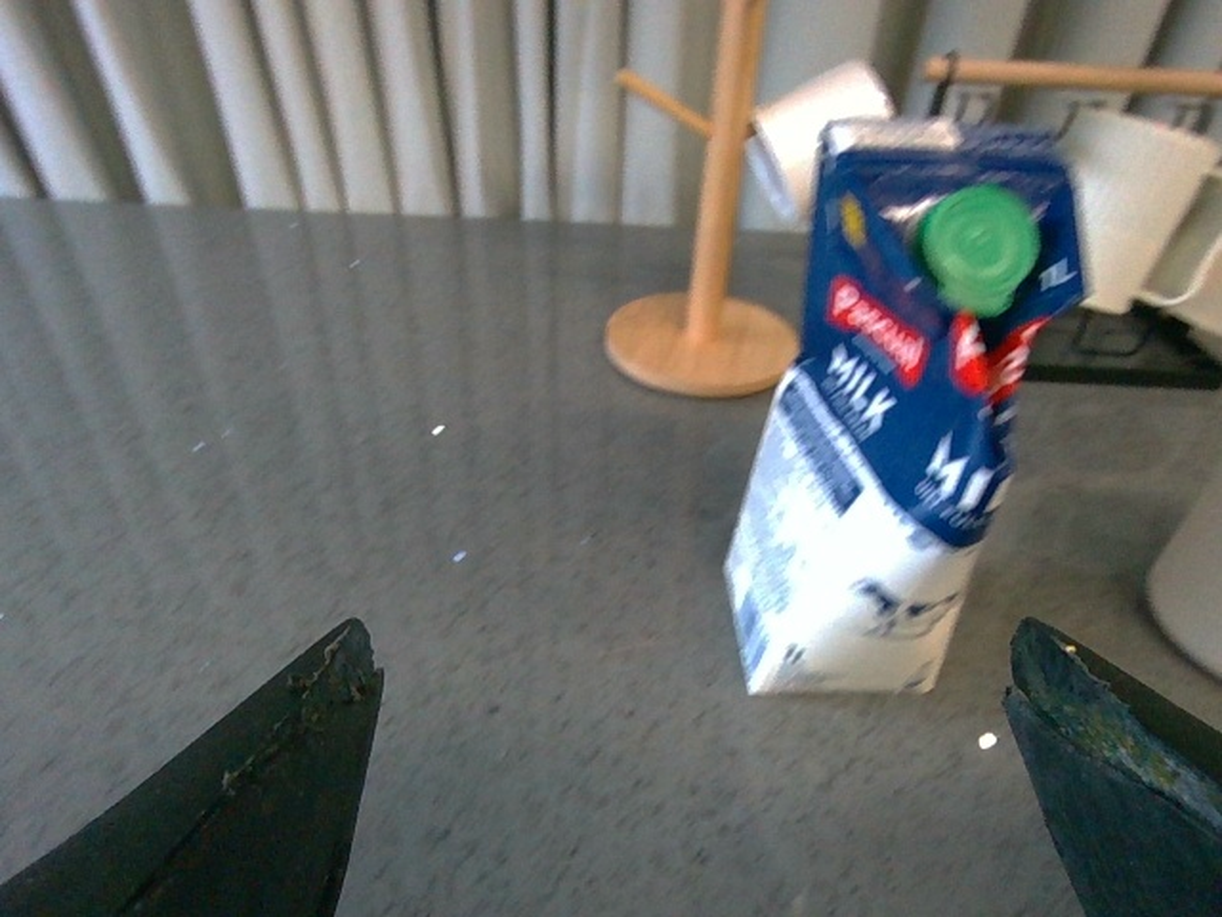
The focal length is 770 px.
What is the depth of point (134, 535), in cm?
34.9
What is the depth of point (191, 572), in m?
0.334
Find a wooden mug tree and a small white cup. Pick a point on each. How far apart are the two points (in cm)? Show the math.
Wooden mug tree: at (697, 342), depth ≈ 49.4 cm
Small white cup: at (783, 151), depth ≈ 40.4 cm
Gap across the image ≈ 9.4 cm
Depth gap = 49.4 − 40.4 = 9.0 cm
Total distance = √(gap across the image² + depth gap²) = √(9.4² + 9.0²) = 13.0 cm
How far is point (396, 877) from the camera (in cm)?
23.7
